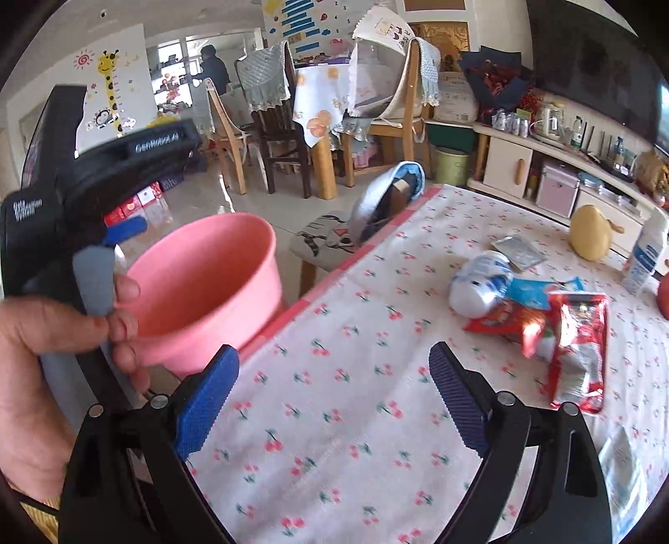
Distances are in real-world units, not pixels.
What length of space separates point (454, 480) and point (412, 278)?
0.198 metres

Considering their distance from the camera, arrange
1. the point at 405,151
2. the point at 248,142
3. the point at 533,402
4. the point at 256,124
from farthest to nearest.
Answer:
the point at 248,142 > the point at 256,124 > the point at 405,151 > the point at 533,402

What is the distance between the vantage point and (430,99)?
104.9 centimetres

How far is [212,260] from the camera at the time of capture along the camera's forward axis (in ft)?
1.136

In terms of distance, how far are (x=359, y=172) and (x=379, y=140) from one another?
369mm

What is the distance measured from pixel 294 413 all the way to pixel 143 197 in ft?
9.839

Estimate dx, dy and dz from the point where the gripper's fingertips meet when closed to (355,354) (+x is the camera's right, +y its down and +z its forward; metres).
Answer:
(0.015, 0.027, 0.076)

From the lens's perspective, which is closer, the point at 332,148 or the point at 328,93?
the point at 328,93

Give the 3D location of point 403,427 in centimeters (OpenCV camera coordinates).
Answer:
(4.7, 10.5, 15.4)

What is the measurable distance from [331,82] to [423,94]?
1.519 feet

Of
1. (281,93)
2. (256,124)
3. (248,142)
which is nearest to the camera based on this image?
(281,93)

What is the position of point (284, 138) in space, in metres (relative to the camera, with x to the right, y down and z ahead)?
(-0.303, -0.802, 1.320)

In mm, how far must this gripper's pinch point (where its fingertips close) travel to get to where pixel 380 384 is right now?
77

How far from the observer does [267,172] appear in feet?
5.140

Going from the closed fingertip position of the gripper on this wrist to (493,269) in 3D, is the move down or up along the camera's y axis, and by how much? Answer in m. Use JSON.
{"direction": "up", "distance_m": 0.044}

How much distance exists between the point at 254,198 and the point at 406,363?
5.615 feet

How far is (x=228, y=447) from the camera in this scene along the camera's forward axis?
150 millimetres

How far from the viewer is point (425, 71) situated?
894 millimetres

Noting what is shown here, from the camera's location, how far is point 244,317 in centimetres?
21.3

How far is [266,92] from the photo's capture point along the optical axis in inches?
40.75

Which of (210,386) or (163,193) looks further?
(163,193)

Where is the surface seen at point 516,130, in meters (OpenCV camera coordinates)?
(0.897, -0.732, 0.892)

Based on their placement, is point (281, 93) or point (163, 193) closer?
point (281, 93)

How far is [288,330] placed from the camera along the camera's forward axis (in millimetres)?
230

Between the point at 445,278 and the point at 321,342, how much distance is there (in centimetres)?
14.7

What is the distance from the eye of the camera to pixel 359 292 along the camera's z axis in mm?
257

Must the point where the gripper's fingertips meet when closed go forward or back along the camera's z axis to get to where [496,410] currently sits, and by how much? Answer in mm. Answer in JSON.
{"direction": "back", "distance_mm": 66}
